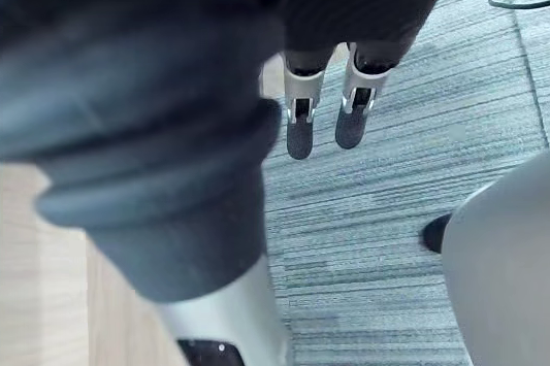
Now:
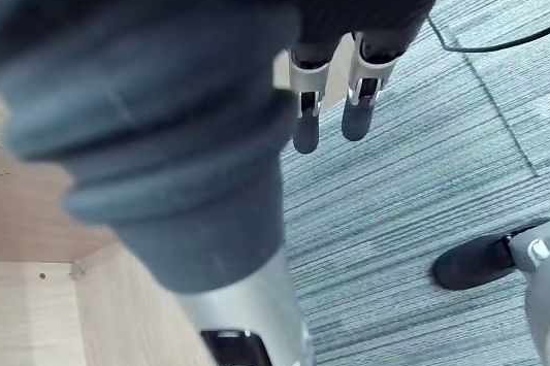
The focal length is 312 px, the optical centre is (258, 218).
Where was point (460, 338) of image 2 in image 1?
[433, 296]
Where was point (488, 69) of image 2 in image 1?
[534, 40]
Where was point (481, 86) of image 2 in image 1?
[522, 56]
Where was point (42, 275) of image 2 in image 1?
hidden
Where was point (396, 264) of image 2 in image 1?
[392, 220]
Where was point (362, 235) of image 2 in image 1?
[366, 187]
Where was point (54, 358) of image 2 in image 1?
[58, 246]
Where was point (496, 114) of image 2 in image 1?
[530, 89]
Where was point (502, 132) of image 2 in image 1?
[529, 108]
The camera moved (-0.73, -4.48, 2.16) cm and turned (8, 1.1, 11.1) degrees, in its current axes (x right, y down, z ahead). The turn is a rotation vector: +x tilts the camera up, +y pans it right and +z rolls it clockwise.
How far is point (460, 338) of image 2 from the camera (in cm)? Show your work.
In image 1: (433, 296)
Lens distortion: small
With the camera's turn undone = (433, 296) rotated by (-8, -1.1, -11.1) degrees = (448, 306)
Parallax in y = 306 - 338 = -32 px
Pixels from centre = 306 - 218 = 88 px
Depth = (focal length * move down - pixels from centre * move ahead) / parallax = (312 * (-4.48) - 88 * 2.16) / (-32) = (-1397.76 - 190.08) / (-32) = -1587.84 / (-32) = 49.6 cm
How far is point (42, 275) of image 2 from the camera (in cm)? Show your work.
In image 1: hidden, so can't triangulate
Depth by eye ≈ 68.1 cm
